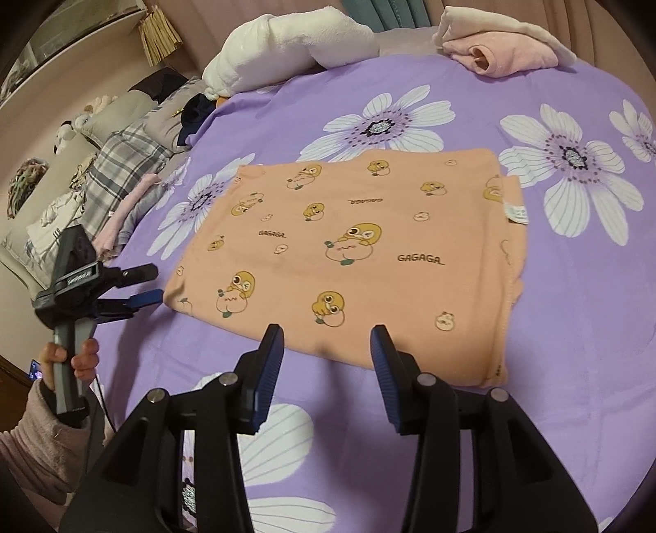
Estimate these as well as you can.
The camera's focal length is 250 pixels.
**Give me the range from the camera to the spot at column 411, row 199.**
21.3cm

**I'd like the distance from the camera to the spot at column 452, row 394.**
6.7cm

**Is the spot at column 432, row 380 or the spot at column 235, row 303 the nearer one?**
The spot at column 432, row 380

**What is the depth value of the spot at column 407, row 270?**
17.3cm

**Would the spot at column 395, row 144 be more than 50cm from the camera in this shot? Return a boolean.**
False

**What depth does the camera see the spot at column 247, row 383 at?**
7.6cm

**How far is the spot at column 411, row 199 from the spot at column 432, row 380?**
17.5cm

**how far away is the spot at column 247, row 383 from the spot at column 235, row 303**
15.2cm

